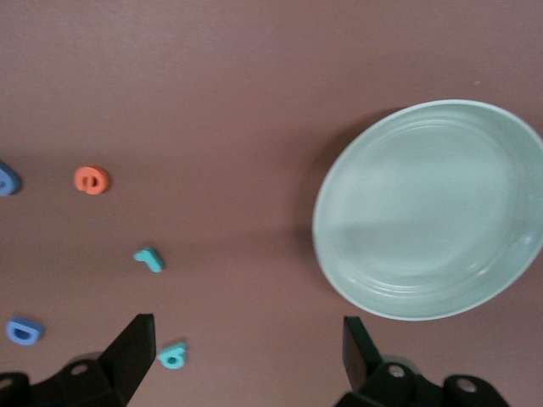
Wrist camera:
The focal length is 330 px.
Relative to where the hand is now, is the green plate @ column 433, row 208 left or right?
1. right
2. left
1
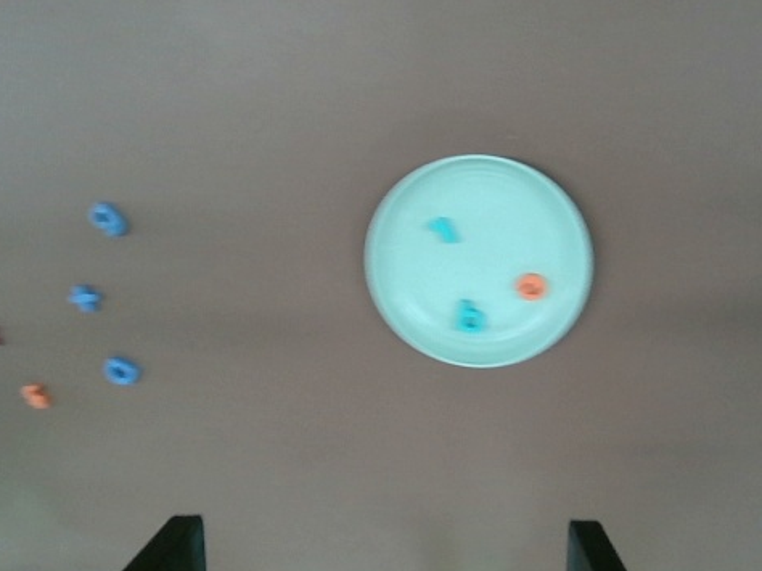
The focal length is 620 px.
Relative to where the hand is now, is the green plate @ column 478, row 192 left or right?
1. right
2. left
1
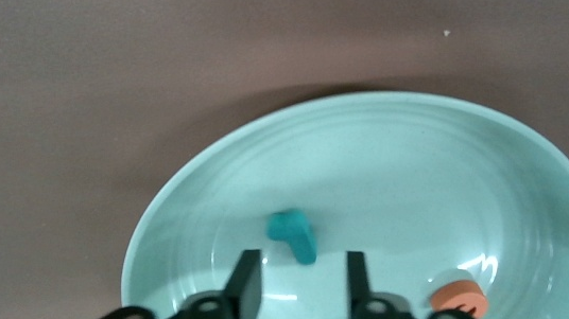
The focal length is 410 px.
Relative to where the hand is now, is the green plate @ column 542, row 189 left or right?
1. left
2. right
2
